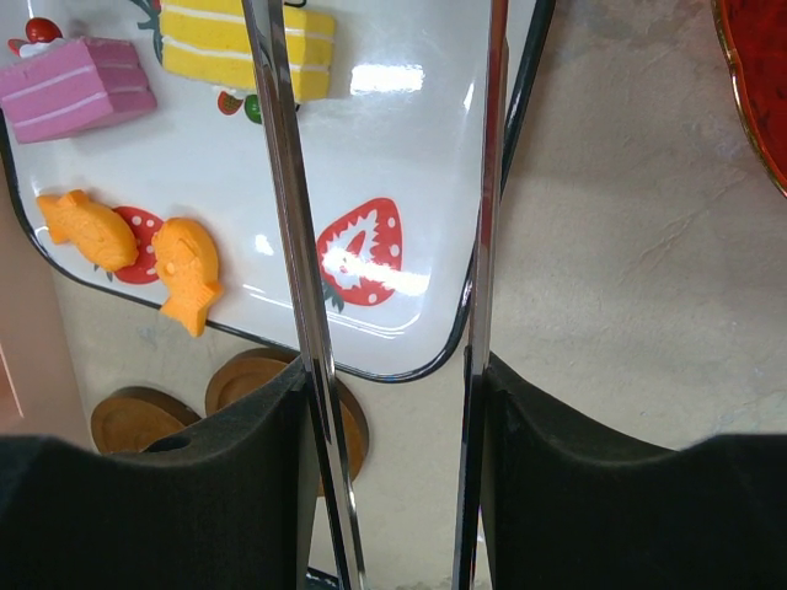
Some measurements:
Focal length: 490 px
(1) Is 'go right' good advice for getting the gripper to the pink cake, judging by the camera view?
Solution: No
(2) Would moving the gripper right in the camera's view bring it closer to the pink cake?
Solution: No
